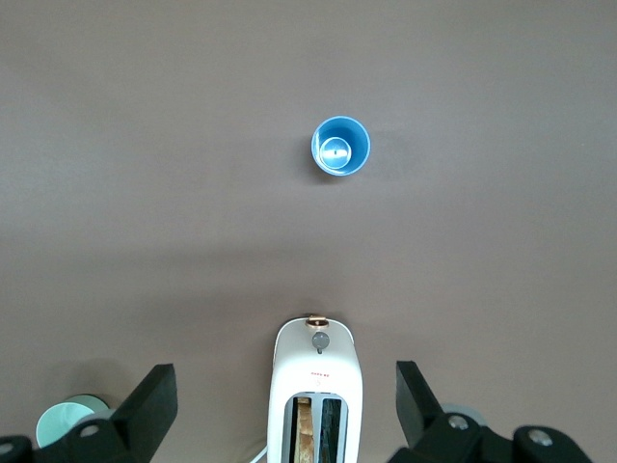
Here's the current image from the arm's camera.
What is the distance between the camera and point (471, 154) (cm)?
62.9 cm
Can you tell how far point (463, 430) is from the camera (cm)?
10.0 cm
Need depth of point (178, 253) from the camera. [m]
0.652 m
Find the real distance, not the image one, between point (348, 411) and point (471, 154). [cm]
45.6 cm
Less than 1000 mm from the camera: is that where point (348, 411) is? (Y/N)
Y
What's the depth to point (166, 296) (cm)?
66.2 cm
